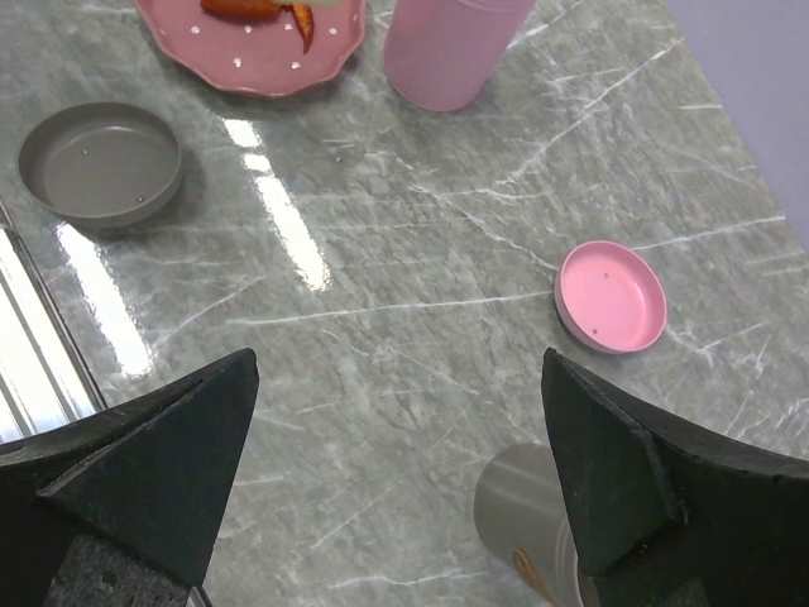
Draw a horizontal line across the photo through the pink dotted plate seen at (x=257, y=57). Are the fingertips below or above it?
The fingertips appear below the pink dotted plate seen at (x=257, y=57) in the photo.
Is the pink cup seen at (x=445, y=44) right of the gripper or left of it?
Pretty sure it's right.
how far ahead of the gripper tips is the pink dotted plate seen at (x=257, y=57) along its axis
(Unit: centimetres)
36.3 cm more.
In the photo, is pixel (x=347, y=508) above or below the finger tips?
Pixel (x=347, y=508) appears below the finger tips in the photo.
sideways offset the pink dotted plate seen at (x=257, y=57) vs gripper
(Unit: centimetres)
Close to 13.6 cm left.
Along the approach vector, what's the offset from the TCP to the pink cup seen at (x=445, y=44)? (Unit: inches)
Approx. 12.9 in.
